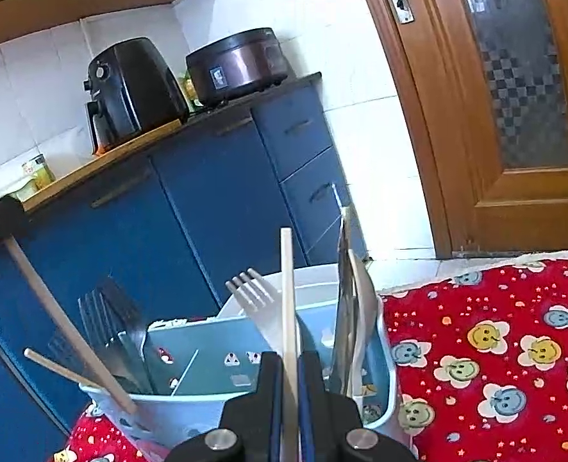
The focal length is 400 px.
<question>Tell me how far it is between the spot at [430, 132] and the spot at [51, 379]. Measure in mm. Just the number.</question>
<answer>1272</answer>
<question>Please identify which of the spot at [51, 379] and the spot at [447, 136] is nearest the camera.</question>
<answer>spot at [51, 379]</answer>
<question>Given 500 millimetres, is the spot at [167, 331] nearer the camera than that?</question>
<answer>yes</answer>
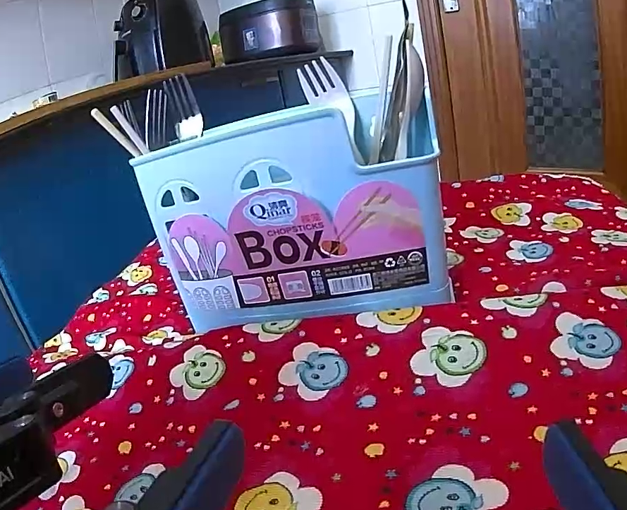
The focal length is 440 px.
<question>Tell me how far it is between the spot at [271, 73] and the spot at [215, 121]. Measure in mm. Just the number.</question>
<answer>260</answer>
<question>Please identify which of the spot at [570, 352] and the spot at [478, 215] is nearest the camera.</question>
<answer>spot at [570, 352]</answer>
<question>Given 2000 millimetres, is the spot at [271, 73] nearer the camera than that?</question>
<answer>yes</answer>
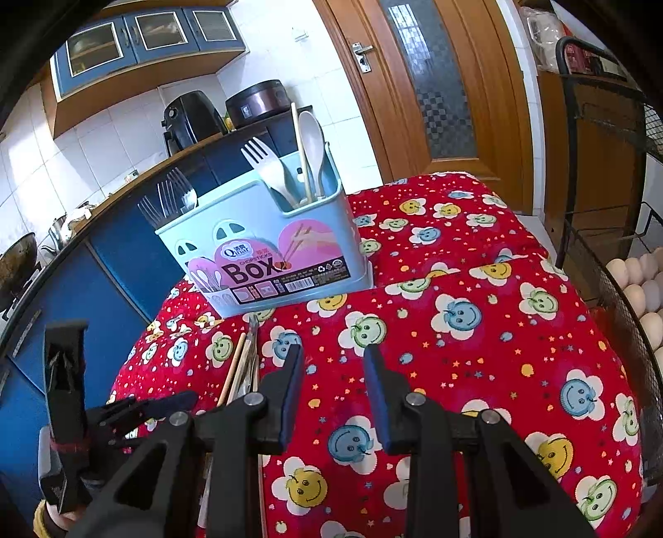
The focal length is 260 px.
<question>Tell me how far it is between the spot at [485, 394] and the spot at [244, 246]. Measure in mm. Just the number.</question>
<answer>211</answer>
<question>Please identify which of the spot at [368, 292] and the spot at [347, 118] is nearest the camera.</question>
<answer>spot at [368, 292]</answer>
<question>Given 150 millimetres, is the spot at [221, 349] nearer the camera than that?</question>
<answer>no</answer>
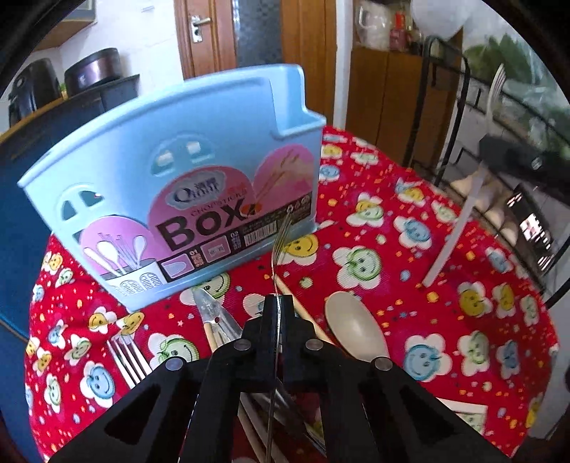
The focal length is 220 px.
<question>Tell me how far it is between the spot at [434, 313] and the spot at [243, 203]. Measure in mm. Just the number.</question>
<answer>159</answer>
<question>Given 60 millimetres, is the spot at [243, 203] nearer the camera than that?</question>
<answer>no</answer>
